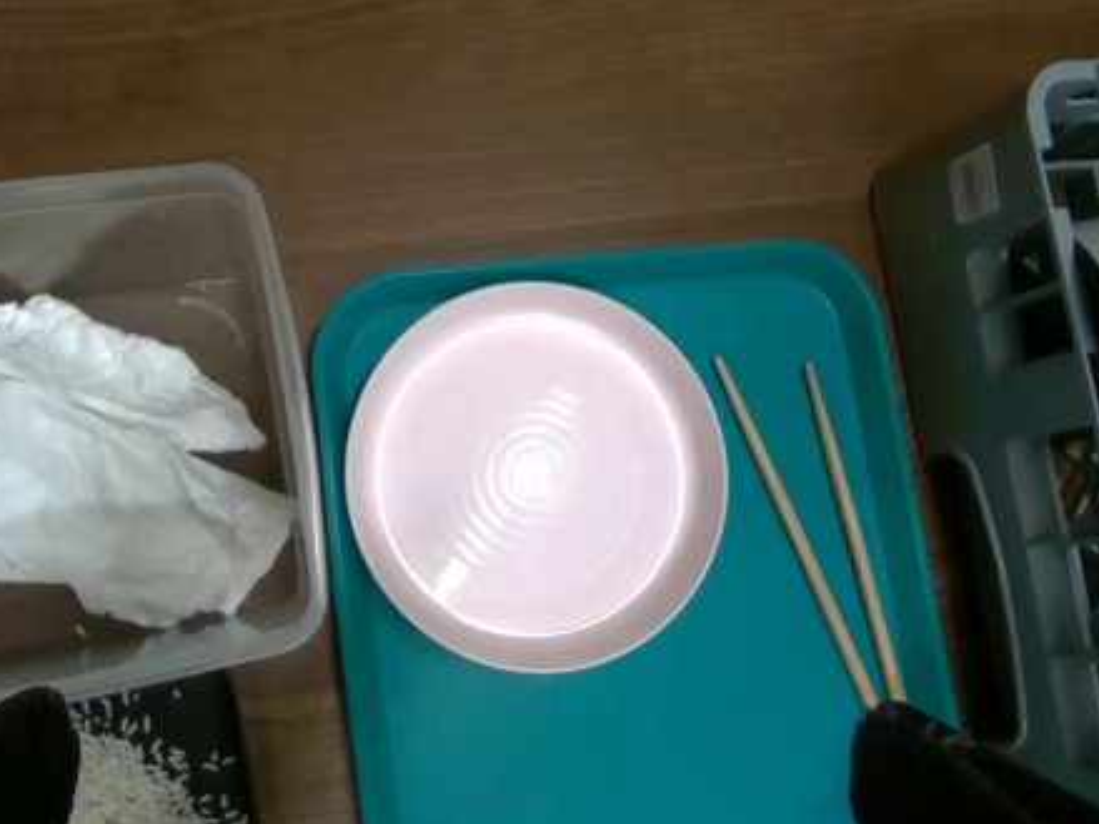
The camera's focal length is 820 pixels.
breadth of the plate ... 0.186 m
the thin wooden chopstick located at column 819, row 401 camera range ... 0.440 m
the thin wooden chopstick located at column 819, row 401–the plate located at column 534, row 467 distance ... 0.165 m
